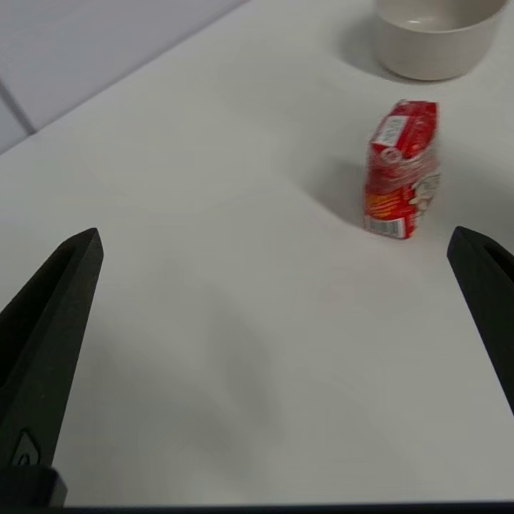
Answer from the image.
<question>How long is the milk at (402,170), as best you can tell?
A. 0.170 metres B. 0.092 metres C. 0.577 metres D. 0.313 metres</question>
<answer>B</answer>
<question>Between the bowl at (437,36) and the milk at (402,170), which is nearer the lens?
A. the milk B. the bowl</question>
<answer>A</answer>
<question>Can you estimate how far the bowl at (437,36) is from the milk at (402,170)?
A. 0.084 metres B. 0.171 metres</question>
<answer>B</answer>
